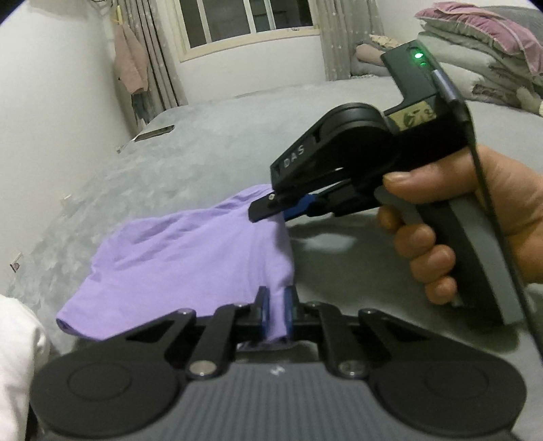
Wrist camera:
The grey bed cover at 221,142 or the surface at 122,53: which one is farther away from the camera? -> surface at 122,53
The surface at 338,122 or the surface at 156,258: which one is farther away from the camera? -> surface at 156,258
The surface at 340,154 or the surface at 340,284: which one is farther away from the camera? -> surface at 340,284
